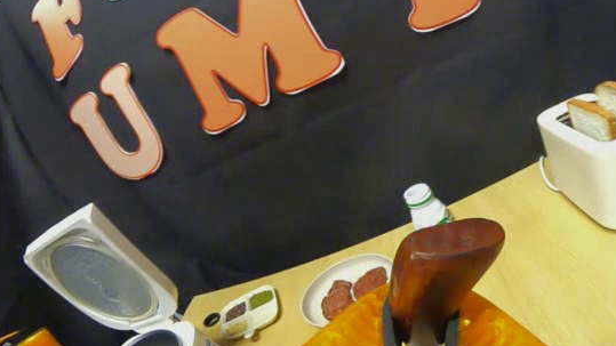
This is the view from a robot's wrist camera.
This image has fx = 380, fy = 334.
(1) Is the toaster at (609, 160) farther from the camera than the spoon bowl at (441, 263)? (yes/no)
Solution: Yes
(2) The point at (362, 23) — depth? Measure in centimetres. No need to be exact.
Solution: 70 cm
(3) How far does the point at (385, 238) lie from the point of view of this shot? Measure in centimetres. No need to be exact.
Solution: 80 cm
